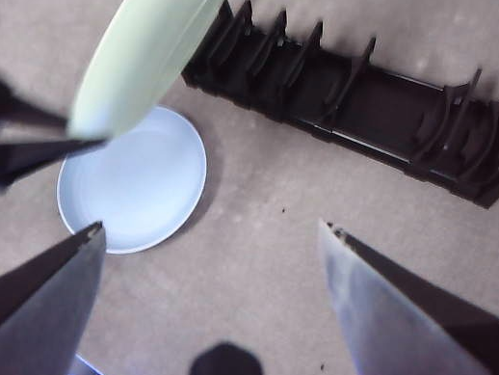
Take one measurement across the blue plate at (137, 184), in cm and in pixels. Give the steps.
True size ≈ 19.8 cm
Edge pixels: (67, 227), (205, 147)
Size in pixels = sqrt((205 - 67)^2 + (227 - 147)^2) = 160 px
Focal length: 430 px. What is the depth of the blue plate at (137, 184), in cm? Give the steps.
Depth = focal length * true size / size in pixels = 430 * 19.8 / 160 = 53.2 cm
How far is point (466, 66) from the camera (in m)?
0.539
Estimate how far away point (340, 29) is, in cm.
60.1
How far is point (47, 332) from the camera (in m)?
0.093
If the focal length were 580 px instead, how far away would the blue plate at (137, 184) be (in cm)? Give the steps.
Depth = focal length * true size / size in pixels = 580 * 19.8 / 160 = 71.8 cm
